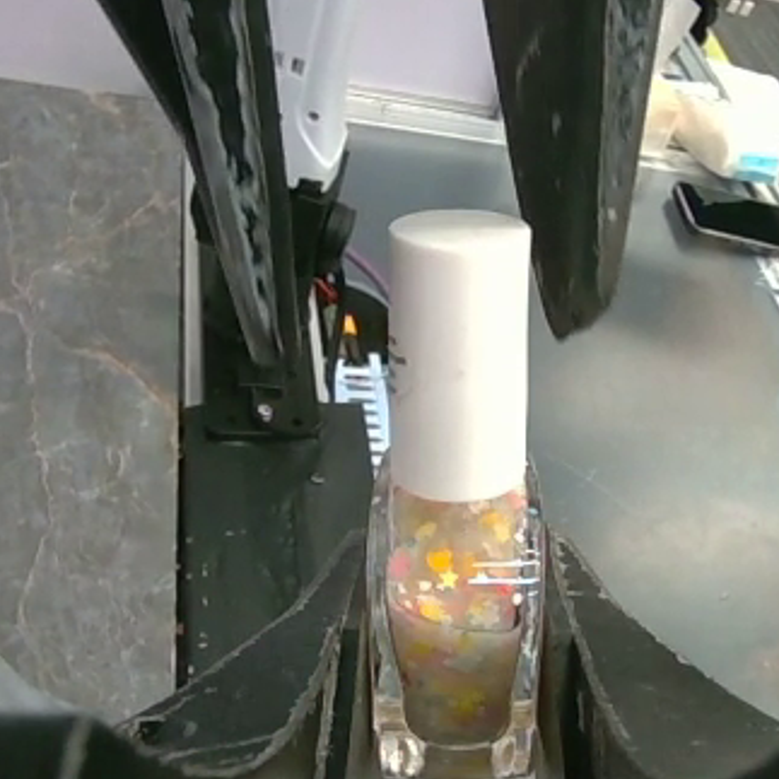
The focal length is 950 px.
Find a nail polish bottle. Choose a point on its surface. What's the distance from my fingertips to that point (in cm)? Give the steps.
Where the fingertips would meet: at (461, 543), depth ~ 14.9 cm
Nail polish bottle: at (454, 541), depth ~ 10.6 cm
Ahead = object depth - fingertip depth = 10.6 - 14.9 = -4.3 cm
Right of the fingertips ~ 0.0 cm
Down from the fingertips ~ -0.5 cm
Total distance = sqrt(ahead**2 + right**2 + down**2) = sqrt((-4.3)**2 + 0.0**2 + (-0.5)**2) = 4.3 cm
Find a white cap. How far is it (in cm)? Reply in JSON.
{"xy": [461, 264], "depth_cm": 9.6}
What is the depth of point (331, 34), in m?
0.440
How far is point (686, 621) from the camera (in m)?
0.582
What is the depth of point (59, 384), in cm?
55.7
